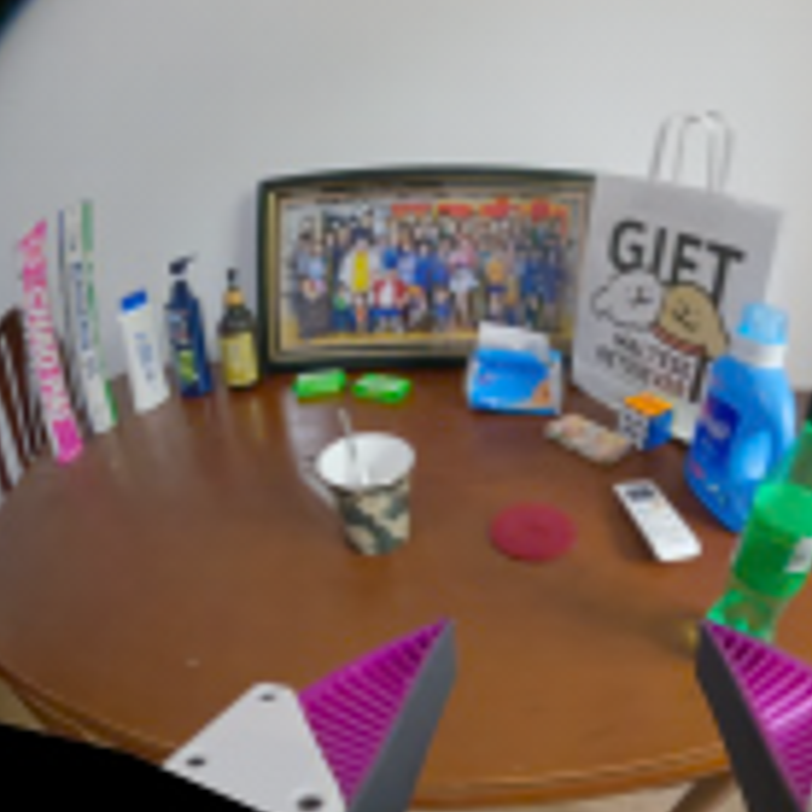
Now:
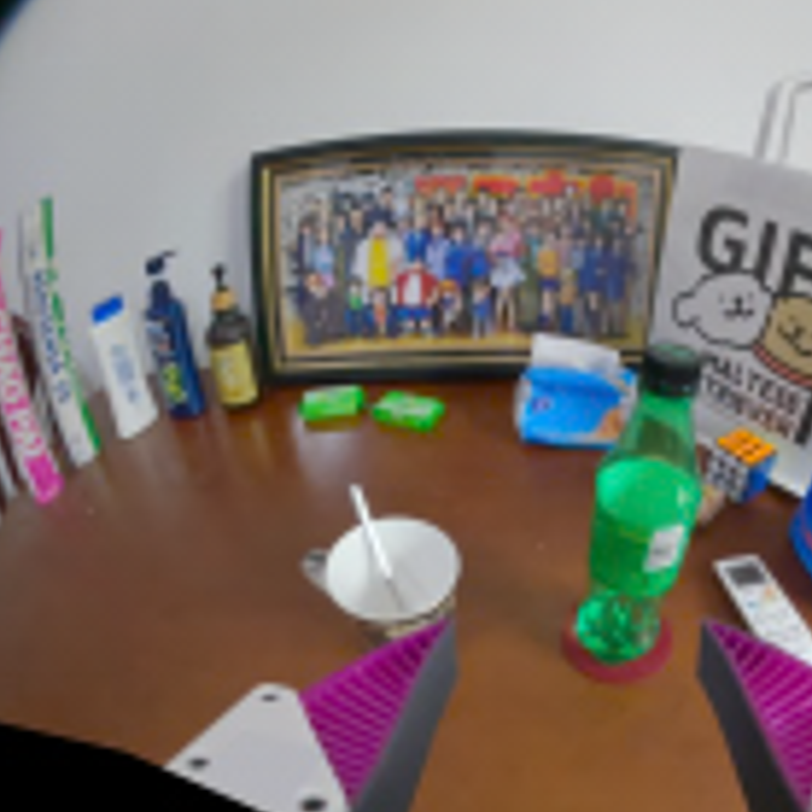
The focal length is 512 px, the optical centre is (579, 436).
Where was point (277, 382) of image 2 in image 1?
[273, 369]
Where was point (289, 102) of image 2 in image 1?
[289, 137]
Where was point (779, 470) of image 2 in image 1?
[678, 424]
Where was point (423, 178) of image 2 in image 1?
[398, 203]
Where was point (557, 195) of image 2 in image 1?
[503, 217]
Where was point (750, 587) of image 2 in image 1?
[642, 501]
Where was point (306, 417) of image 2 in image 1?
[298, 393]
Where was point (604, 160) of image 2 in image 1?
[540, 188]
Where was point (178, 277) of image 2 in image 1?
[195, 278]
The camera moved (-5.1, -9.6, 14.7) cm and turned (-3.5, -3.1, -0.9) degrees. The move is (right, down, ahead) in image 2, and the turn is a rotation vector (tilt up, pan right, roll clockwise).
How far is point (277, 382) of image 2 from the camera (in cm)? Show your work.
Same point in image 1: (273, 369)
Lens distortion: too large to triangulate
Depth by eye ≈ 66.8 cm
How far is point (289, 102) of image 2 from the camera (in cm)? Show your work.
Same point in image 1: (289, 137)
Lens distortion: too large to triangulate
Depth by eye ≈ 52.4 cm
